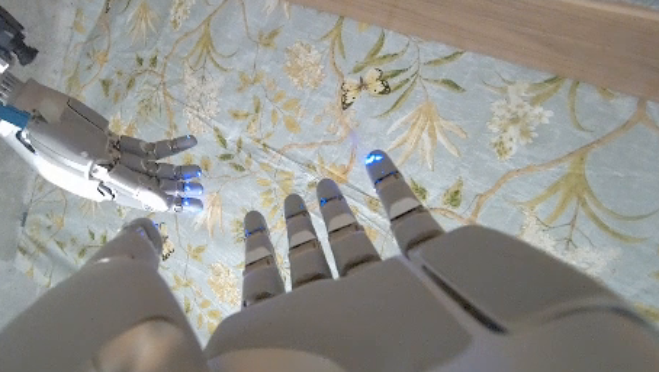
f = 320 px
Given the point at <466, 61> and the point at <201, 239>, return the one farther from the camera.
The point at <201, 239>
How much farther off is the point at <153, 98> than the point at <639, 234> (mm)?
Around 222 millimetres
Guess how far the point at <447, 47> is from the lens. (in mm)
Around 555 millimetres
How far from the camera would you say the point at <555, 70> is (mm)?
Around 507 millimetres
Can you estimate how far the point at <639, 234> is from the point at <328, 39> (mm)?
Around 514 millimetres
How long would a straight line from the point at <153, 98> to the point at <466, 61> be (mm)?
Around 638 millimetres
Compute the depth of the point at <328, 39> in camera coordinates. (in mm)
Around 606 millimetres
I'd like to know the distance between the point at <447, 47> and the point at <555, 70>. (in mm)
Around 141 millimetres
